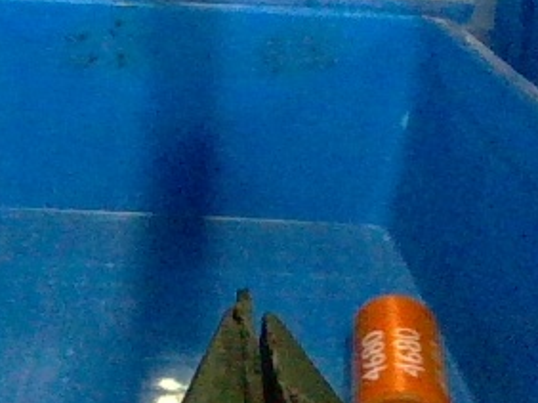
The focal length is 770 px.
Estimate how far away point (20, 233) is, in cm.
51.9
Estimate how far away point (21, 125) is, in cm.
52.7
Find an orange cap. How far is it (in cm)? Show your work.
Pixel: (405, 381)
Endpoints: (354, 392), (444, 376)
Span in pixels = √((444 - 354)² + (392 - 376)²) = 91 px
True span ≈ 4.2 cm
Depth = focal length · true span / span in pixels = 770 · 4.2 / 91 = 35.5 cm
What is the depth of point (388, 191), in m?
0.538
